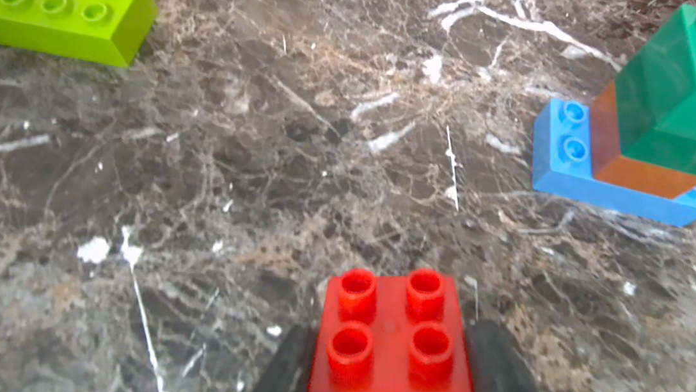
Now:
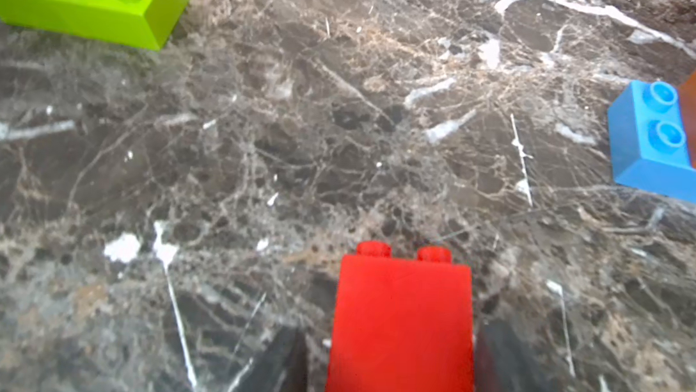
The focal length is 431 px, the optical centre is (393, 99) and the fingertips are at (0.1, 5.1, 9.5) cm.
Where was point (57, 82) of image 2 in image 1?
[33, 99]
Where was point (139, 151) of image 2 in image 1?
[108, 163]
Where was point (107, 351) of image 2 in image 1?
[81, 340]
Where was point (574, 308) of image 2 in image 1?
[486, 299]
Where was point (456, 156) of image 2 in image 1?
[394, 166]
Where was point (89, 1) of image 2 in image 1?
[59, 26]
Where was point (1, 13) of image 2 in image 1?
out of view
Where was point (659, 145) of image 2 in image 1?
[566, 159]
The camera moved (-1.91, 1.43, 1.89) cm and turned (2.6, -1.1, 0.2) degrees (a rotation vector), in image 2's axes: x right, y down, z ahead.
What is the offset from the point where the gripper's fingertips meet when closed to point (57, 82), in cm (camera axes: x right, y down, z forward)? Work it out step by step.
Match in image 1: (33, 99)
Lens distortion: small
Without the rotation = (33, 99) rotated by (-2.6, 1.1, -0.2) degrees = (46, 120)
Parallax in y = 120 - 82 = 38 px
Pixels from centre = 120 - 99 = 21 px
Depth = (focal length * move down - pixels from centre * move ahead) / parallax = (431 * 1.43 - 21 * 1.89) / 38 = (616.33 - 39.69) / 38 = 576.64 / 38 = 15.2 cm
Right of the camera = (x - centre x) * depth / focal length = (57 - 393) * 15.2 / 431 = -11.8 cm
Down from the camera = (y - centre y) * depth / focal length = (82 - 99) * 15.2 / 431 = -0.6 cm
From the fingertips = (right, down, depth) - fingertips = (-11.8, -0.6, 15.2) - (0.1, 5.1, 9.5) = (-11.9, -5.7, 5.7) cm
Between the fingers? no
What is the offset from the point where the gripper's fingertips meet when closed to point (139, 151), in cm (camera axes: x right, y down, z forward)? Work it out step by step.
Match in image 1: (108, 163)
Lens distortion: small
Without the rotation = (108, 163) rotated by (-2.6, 1.1, -0.2) degrees = (118, 183)
Parallax in y = 183 - 151 = 32 px
Pixels from centre = 183 - 99 = 84 px
Depth = (focal length * move down - pixels from centre * move ahead) / parallax = (431 * 1.43 - 84 * 1.89) / 32 = (616.33 - 158.76) / 32 = 457.57 / 32 = 14.3 cm
Right of the camera = (x - centre x) * depth / focal length = (139 - 393) * 14.3 / 431 = -8.4 cm
Down from the camera = (y - centre y) * depth / focal length = (151 - 99) * 14.3 / 431 = 1.7 cm
From the fingertips = (right, down, depth) - fingertips = (-8.4, 1.7, 14.3) - (0.1, 5.1, 9.5) = (-8.5, -3.4, 4.8) cm
Between the fingers? no
